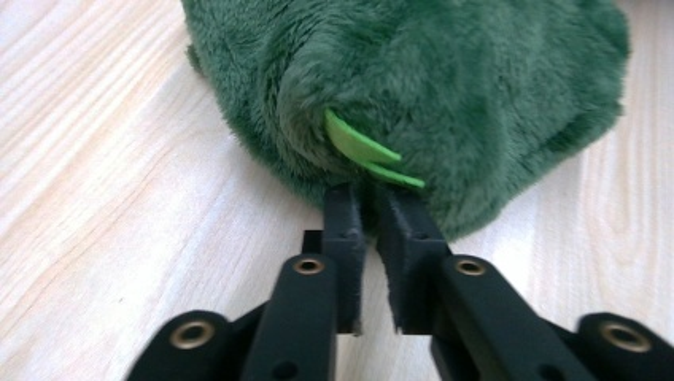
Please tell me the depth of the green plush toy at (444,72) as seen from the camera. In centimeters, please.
9.4

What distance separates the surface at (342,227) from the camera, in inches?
3.2

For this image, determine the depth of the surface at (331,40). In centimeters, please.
9.3

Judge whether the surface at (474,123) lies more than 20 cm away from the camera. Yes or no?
no

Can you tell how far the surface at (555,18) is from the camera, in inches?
4.4

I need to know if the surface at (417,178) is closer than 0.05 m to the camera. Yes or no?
no

